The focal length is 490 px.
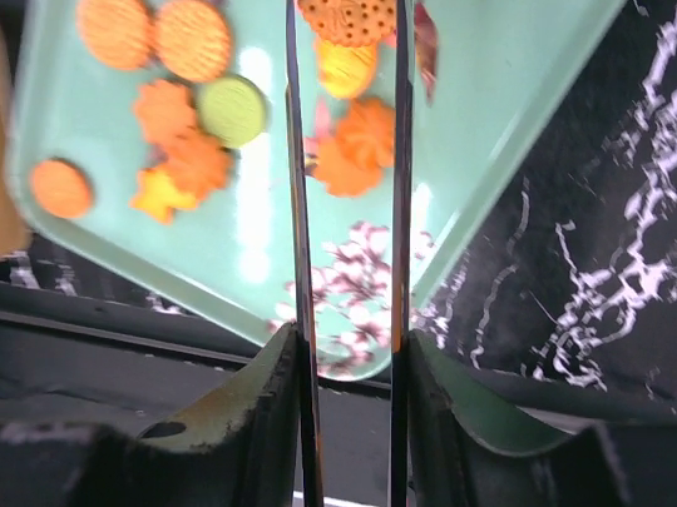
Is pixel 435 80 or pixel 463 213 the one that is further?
pixel 463 213

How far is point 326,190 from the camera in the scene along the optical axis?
1.023ft

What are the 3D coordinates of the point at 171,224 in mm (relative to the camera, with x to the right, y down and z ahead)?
(-123, -21, 367)

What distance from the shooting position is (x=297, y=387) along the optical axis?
124 millimetres

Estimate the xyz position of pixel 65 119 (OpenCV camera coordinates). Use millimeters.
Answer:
(-190, -93, 353)

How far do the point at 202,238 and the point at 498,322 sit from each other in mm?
226

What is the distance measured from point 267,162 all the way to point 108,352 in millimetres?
229

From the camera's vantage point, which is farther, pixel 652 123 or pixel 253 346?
pixel 253 346

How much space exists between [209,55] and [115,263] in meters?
0.171

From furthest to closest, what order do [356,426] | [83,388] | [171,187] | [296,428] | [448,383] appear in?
[83,388] → [356,426] → [171,187] → [296,428] → [448,383]

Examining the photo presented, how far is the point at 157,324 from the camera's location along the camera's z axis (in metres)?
0.414

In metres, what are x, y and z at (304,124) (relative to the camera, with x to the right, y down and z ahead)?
(-0.022, -0.083, 0.322)

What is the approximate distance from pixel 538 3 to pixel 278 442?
28.0 cm

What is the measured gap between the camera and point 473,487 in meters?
0.061

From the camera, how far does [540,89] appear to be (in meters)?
0.288

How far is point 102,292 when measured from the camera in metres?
0.407

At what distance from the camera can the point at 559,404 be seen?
37.8 centimetres

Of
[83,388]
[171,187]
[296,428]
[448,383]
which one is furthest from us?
[83,388]

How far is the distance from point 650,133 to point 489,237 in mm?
114

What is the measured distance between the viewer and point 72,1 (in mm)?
323

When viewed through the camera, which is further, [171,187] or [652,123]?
[171,187]

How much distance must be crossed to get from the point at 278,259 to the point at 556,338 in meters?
0.210

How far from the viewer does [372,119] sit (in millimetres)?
297
